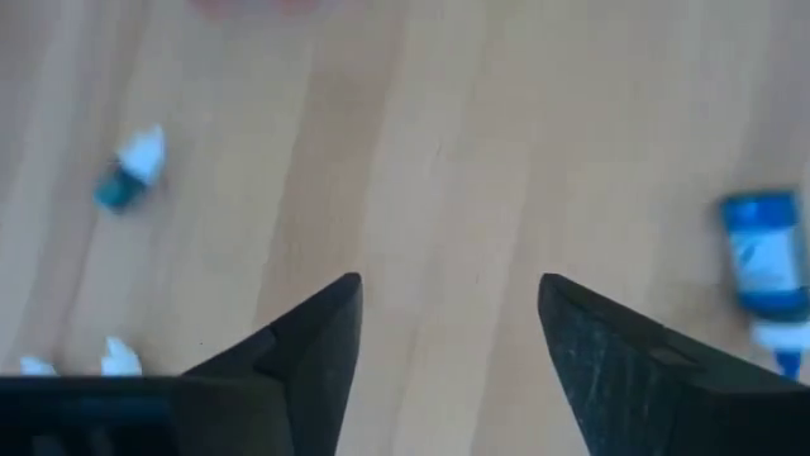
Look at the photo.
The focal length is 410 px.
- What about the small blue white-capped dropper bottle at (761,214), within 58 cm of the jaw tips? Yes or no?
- Yes.
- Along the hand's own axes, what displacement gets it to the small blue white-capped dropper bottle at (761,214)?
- 19.9 cm right / 2.1 cm down / 13.0 cm forward.
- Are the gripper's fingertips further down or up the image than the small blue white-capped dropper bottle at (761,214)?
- Down.
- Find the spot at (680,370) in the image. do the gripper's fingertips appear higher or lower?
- Higher.
